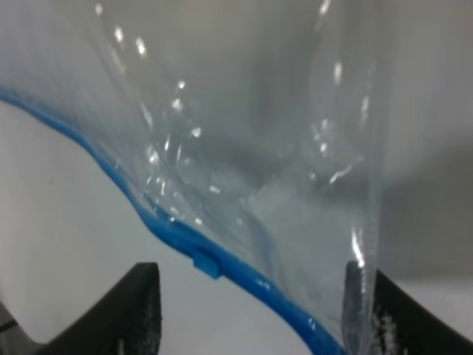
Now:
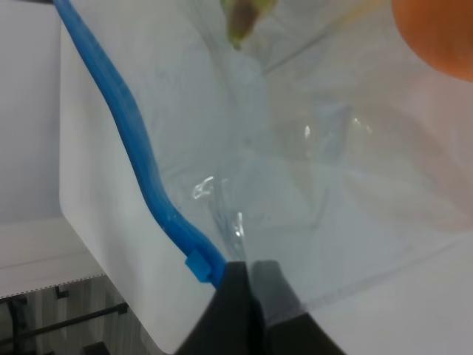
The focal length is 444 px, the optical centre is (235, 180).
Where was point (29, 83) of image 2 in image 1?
out of view
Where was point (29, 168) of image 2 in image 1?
out of view
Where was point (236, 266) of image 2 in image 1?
on the gripper
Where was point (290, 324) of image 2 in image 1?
on the gripper
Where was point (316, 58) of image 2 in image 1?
out of view
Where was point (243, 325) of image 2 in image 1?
on the gripper
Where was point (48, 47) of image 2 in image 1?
out of view
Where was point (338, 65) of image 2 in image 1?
out of view
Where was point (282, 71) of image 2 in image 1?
out of view
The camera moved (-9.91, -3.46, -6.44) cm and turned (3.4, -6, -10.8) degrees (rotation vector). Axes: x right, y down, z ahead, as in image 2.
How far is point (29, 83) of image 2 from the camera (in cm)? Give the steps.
Match in image 1: out of view, so can't triangulate
Estimated depth ≈ 59.3 cm
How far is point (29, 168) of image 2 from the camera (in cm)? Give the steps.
Match in image 1: out of view, so can't triangulate
Estimated depth ≈ 63.7 cm
